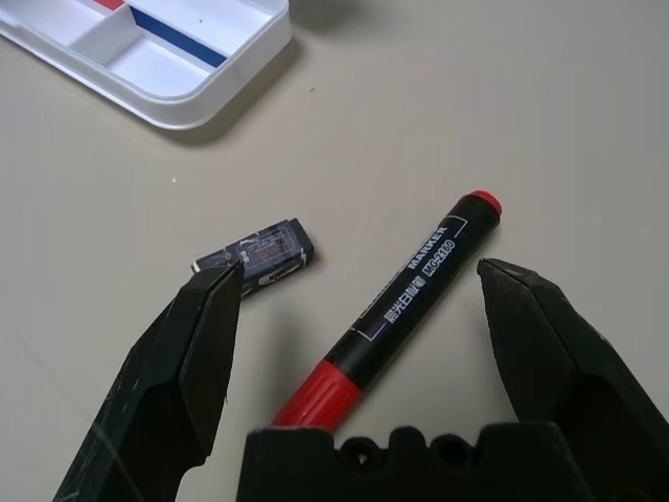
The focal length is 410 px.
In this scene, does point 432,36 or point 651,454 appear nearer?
point 651,454

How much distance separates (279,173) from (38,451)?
12.6cm

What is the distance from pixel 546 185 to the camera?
175mm

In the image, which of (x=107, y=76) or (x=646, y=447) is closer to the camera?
(x=646, y=447)

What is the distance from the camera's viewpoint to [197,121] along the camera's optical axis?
0.589ft

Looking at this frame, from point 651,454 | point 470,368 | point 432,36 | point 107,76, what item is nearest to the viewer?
point 651,454

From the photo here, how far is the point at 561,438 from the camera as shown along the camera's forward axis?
6.0cm

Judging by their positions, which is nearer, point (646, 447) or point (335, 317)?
point (646, 447)

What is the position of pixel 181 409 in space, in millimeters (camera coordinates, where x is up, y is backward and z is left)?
(-30, -78, 28)

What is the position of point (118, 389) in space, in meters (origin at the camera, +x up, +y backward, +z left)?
(-0.024, -0.071, 0.036)

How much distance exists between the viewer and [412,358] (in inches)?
5.73

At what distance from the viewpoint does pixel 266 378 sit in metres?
0.141

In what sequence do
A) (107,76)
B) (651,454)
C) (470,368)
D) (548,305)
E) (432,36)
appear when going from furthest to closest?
(432,36)
(107,76)
(470,368)
(548,305)
(651,454)

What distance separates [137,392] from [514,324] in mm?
83

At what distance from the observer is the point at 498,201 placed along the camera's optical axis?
0.545ft

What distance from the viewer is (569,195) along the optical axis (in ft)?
0.571

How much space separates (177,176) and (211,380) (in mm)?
105

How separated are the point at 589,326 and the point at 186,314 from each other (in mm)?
84

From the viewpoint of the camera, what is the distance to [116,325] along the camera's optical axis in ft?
0.472

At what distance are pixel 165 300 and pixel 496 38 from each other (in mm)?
202

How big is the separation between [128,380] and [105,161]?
0.130 meters

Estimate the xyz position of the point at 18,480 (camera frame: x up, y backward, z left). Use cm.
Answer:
(-6.9, -12.3, 9.3)

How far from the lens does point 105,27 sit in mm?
189
